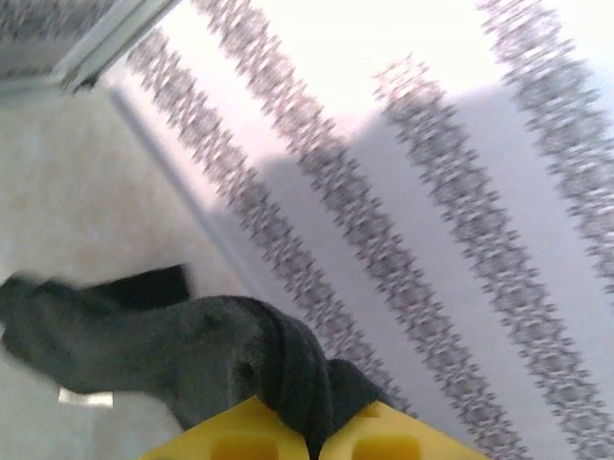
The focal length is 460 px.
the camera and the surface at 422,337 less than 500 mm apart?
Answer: nope
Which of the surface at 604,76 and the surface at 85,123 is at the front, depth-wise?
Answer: surface at 604,76
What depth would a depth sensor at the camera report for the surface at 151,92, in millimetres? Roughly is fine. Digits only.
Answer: 644
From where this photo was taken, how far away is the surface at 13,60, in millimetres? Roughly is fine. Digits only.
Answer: 528
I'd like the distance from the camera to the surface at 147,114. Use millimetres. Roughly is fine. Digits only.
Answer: 660
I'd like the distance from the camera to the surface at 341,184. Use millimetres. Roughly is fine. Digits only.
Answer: 620
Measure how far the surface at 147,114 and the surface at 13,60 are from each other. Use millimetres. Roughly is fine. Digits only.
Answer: 172
